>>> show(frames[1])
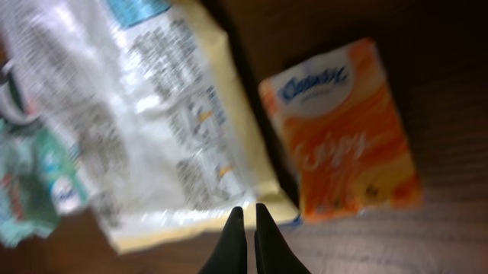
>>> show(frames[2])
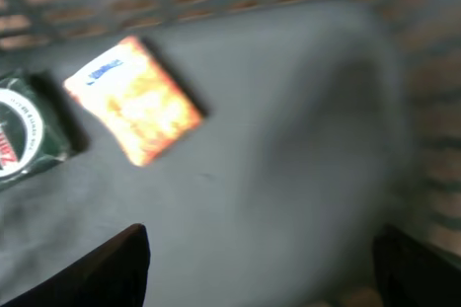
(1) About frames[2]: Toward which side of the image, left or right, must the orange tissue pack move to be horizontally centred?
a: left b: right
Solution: b
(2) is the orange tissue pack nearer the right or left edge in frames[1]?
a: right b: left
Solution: a
